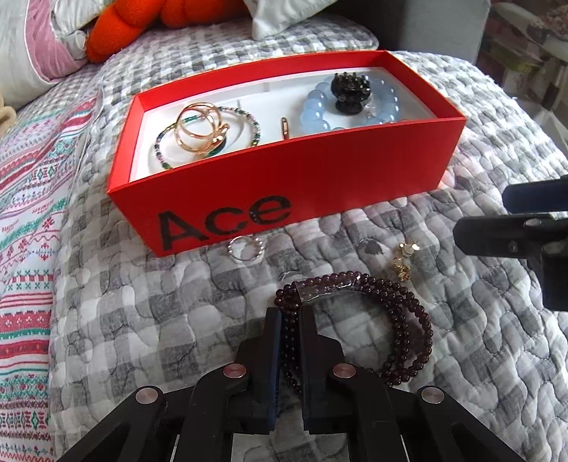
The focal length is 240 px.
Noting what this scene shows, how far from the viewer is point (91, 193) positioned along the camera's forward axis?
19.0 centimetres

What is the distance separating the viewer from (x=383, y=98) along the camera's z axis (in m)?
0.152

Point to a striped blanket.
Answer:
[19,226]

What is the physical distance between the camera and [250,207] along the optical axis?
0.137 meters

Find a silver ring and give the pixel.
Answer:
(245, 246)

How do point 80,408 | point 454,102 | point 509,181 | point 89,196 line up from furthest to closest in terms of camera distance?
point 454,102 → point 89,196 → point 509,181 → point 80,408

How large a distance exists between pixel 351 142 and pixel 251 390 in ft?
0.339

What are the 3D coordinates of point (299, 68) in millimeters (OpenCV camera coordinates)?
(10, -110, 169)

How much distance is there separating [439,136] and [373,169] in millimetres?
40

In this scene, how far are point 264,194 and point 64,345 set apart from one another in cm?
15.4

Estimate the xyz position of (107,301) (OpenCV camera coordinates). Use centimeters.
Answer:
(-10.2, 3.9, 13.6)

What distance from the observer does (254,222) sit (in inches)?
5.81

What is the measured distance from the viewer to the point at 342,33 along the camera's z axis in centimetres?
36.5

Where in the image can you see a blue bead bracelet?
[321, 111]

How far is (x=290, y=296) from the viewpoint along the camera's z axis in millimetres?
131

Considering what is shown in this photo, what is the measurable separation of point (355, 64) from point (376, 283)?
0.150m

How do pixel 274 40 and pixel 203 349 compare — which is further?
pixel 274 40

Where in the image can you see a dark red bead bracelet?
(402,317)

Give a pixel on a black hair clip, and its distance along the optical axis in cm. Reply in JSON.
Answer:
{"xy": [348, 87], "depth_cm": 14.8}

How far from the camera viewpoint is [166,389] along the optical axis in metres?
0.108

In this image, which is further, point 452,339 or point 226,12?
point 226,12

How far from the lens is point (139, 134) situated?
14.8 centimetres
